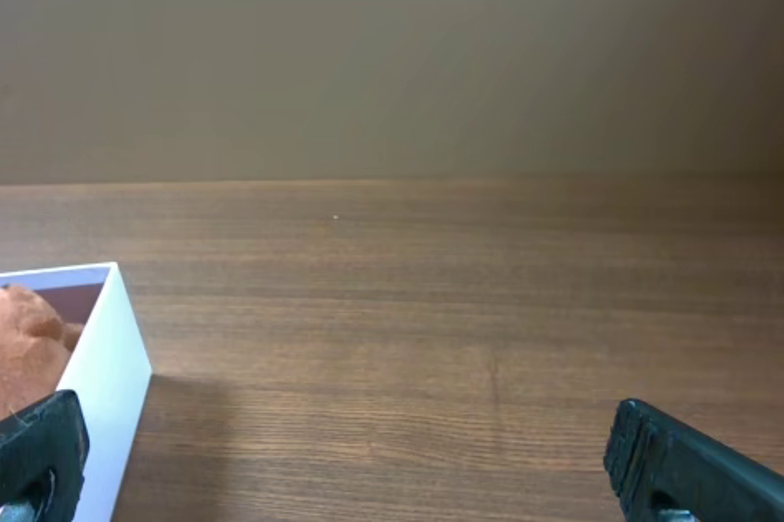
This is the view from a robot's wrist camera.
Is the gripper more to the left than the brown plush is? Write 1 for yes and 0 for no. 0
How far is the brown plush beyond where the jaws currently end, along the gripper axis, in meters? 0.134
